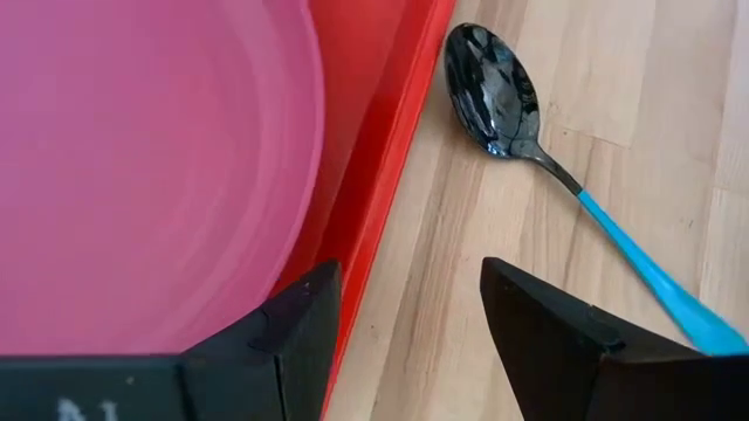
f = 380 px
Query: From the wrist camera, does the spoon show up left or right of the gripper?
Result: right
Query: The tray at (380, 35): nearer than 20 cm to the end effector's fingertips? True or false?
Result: True
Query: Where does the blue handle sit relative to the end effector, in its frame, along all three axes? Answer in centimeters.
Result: 14.7 right, 5.8 down, 4.9 forward
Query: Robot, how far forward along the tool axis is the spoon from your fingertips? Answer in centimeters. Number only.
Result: 7.2
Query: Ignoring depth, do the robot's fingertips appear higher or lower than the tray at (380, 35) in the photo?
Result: Lower
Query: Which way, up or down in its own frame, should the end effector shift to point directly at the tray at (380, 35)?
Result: up
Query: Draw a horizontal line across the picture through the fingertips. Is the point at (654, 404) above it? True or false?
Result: False
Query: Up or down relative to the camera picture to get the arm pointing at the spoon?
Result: up
